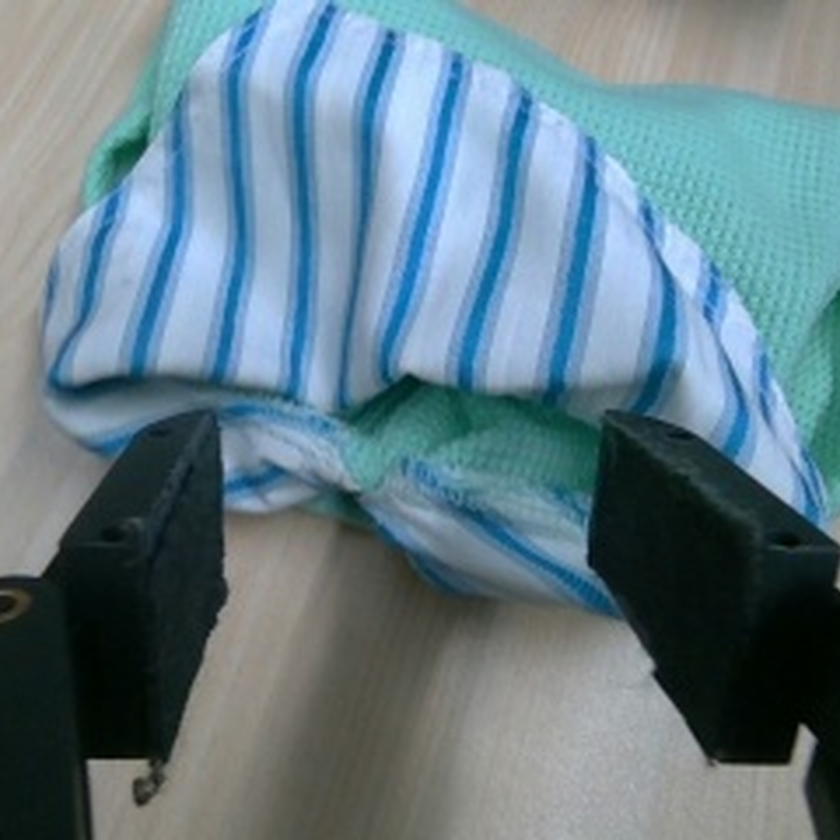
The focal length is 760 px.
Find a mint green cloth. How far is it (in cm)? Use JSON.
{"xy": [761, 169], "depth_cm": 14.8}
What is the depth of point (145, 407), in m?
0.141
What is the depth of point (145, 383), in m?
0.141
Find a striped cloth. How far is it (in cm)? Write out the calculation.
Position in the image: (376, 271)
Opposite edges: (119, 185), (817, 474)
Span in the image = sqrt((817 - 119)^2 + (474 - 185)^2) = 755 px
Real span ≈ 13.0 cm
Distance = focal length * real span / span in the image = 760 * 13.0 / 755 = 13.1 cm
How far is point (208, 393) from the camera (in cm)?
14.1
